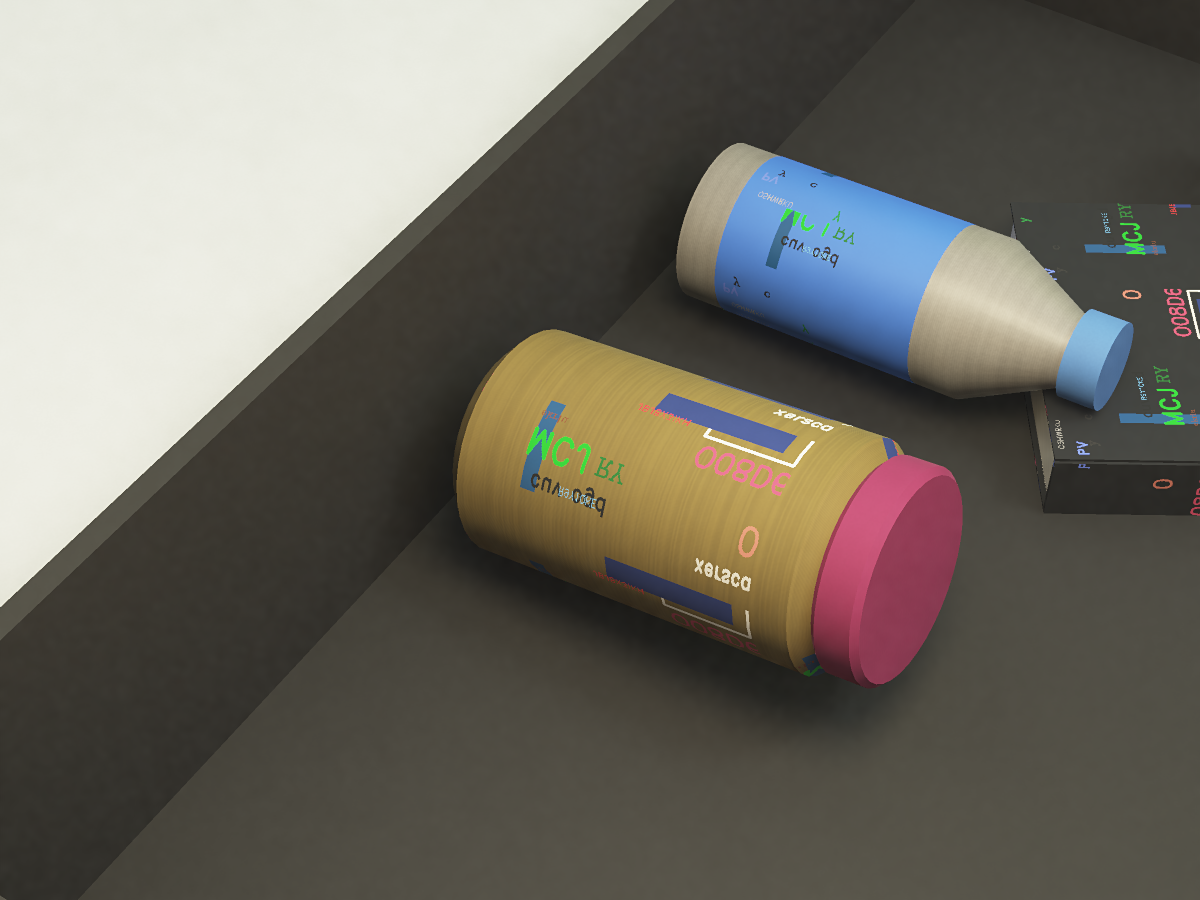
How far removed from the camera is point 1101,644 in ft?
2.326

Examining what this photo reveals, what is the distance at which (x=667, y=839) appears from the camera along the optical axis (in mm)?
658

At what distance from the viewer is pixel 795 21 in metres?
0.834

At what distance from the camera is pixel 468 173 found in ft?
2.224

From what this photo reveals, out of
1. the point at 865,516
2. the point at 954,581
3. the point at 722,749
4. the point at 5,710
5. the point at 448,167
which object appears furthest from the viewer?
the point at 448,167

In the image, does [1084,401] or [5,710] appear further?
[1084,401]

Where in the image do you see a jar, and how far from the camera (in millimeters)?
(709,506), 638 millimeters

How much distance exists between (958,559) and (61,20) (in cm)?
43.5

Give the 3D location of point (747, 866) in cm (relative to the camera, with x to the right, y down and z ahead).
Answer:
(4.2, 11.8, 65.2)

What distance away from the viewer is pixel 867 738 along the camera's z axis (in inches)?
26.91

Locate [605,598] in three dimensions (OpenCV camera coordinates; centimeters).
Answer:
(0.2, 4.6, 71.9)

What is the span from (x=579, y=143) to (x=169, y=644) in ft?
0.681

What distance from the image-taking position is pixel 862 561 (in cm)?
61.9

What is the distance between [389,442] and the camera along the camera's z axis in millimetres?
692

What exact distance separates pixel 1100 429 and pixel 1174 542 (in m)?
0.043

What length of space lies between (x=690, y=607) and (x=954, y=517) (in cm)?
8.0

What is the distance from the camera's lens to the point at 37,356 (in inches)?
31.26

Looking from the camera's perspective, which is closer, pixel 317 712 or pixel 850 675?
pixel 850 675
